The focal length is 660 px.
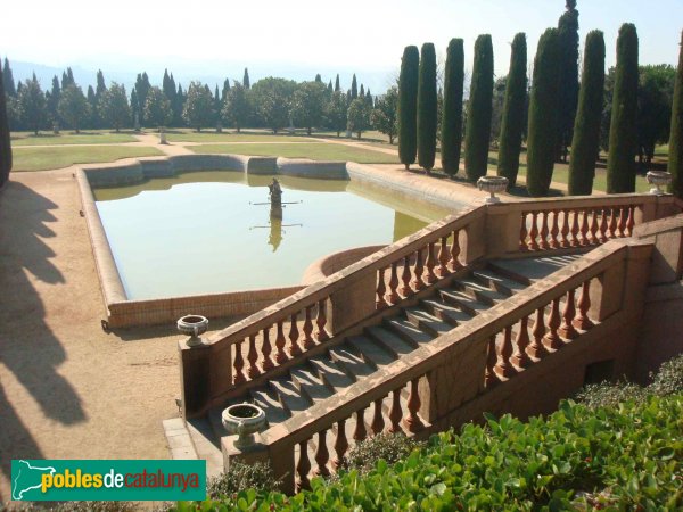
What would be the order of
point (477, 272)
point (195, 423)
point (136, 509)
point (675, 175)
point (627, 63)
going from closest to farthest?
point (136, 509) → point (195, 423) → point (477, 272) → point (675, 175) → point (627, 63)

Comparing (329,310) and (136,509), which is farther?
(329,310)

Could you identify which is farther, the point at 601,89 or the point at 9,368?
the point at 601,89

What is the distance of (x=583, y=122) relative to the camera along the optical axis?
2412cm

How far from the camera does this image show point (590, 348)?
726 centimetres

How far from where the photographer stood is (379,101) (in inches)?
2023

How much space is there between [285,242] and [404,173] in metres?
14.8

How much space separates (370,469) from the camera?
5109mm

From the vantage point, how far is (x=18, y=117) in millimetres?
58156

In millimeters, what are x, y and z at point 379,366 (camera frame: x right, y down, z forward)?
(460, 1340, 8000)

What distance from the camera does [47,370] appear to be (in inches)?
379

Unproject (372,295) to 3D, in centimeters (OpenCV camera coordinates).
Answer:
(43, 53, 902)

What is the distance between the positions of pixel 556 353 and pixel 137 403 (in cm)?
531

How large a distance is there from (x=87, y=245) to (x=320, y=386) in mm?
11334

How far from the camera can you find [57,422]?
8.09 m

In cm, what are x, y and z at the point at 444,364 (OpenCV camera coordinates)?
(99, 105, 639)

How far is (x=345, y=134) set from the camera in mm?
63969

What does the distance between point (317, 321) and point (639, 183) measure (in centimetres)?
2393

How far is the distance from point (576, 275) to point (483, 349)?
1.39m

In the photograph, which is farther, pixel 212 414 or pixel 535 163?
pixel 535 163

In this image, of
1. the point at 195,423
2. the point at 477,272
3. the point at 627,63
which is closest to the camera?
the point at 195,423

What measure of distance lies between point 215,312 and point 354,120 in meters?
48.8

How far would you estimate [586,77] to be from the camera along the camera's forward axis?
24.1m
